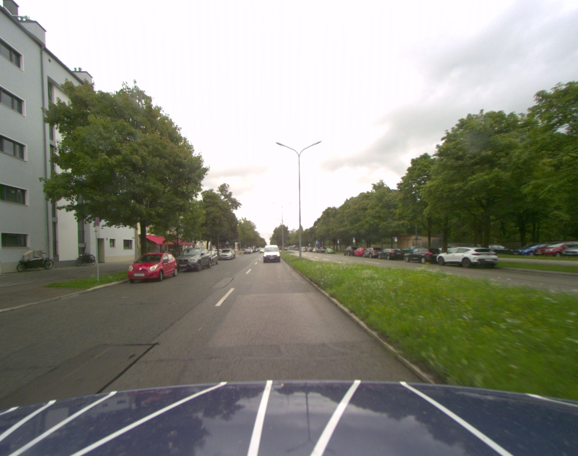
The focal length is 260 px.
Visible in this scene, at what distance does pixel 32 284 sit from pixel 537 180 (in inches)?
1166

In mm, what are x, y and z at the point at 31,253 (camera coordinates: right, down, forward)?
(-16306, 1628, 15137)

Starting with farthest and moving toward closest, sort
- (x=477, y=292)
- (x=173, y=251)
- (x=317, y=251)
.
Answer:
(x=317, y=251) → (x=173, y=251) → (x=477, y=292)

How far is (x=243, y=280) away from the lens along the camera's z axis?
1307cm

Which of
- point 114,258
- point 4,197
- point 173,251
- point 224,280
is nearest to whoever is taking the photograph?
point 224,280

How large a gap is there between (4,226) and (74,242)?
623cm

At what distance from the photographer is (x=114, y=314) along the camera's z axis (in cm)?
653

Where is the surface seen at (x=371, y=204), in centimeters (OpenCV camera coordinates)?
(1341, -378, 4502)

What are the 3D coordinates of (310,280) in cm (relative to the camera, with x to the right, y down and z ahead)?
(83, 217, 1059)

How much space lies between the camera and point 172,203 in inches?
596

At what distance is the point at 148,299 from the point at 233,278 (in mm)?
5784

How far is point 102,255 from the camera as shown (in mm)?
23548

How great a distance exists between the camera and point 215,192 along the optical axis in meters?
43.3

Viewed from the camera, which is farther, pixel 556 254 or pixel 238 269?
pixel 556 254

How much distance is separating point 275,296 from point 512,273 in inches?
685

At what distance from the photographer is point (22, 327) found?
544 centimetres

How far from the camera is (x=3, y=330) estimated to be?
5.24m

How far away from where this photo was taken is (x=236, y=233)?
7679cm

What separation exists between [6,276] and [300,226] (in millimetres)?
19583

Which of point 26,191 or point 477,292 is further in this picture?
point 26,191

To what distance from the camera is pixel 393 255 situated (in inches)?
1189

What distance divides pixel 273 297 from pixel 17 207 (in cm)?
1790

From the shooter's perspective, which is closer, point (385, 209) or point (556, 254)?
point (556, 254)
